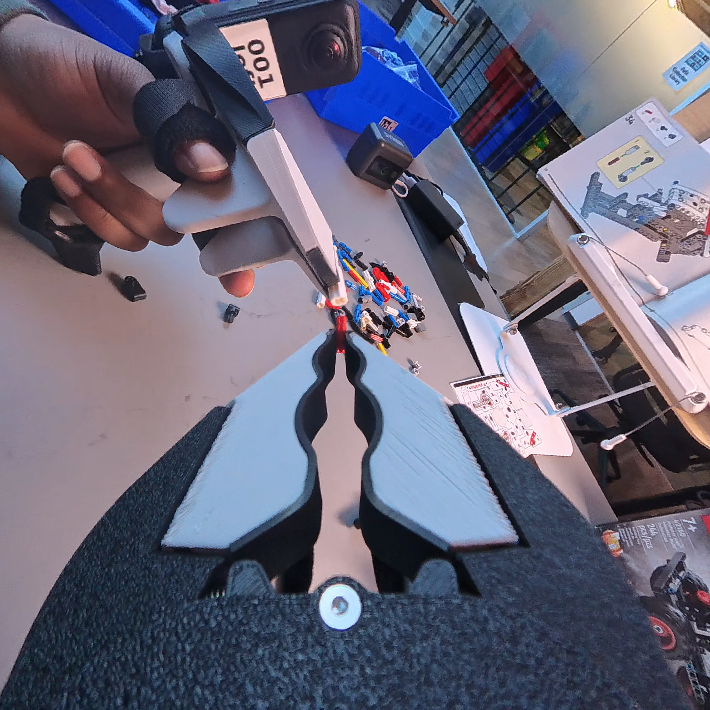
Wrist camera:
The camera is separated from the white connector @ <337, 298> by 151 millimetres.
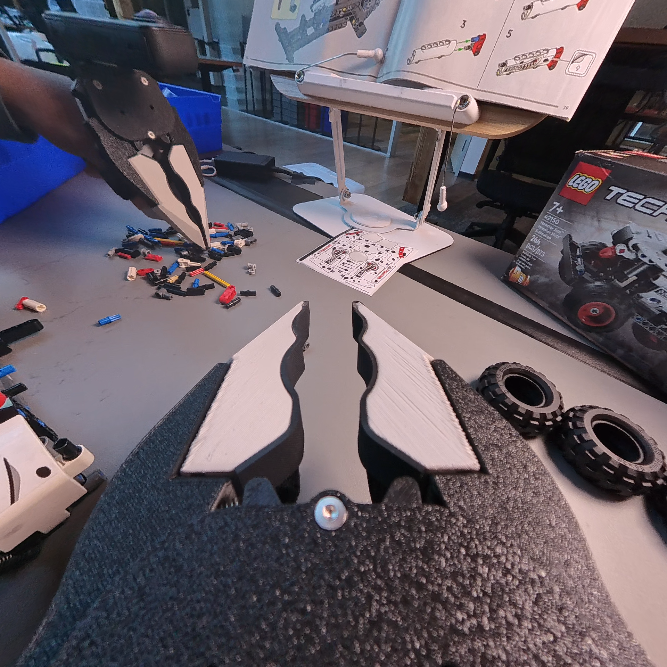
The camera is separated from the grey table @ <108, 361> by 217 millimetres.
